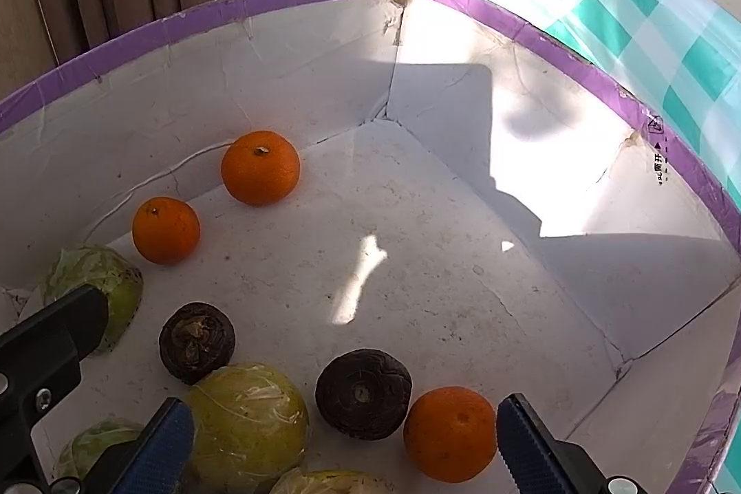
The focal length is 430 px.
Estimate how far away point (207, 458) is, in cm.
14.5
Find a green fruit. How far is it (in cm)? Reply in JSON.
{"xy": [250, 412], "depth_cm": 15.5}
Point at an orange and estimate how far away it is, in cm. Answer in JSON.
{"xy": [448, 424], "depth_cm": 15.9}
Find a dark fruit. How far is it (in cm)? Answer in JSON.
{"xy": [364, 387], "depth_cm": 17.6}
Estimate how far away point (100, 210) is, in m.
0.214
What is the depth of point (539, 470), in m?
0.084
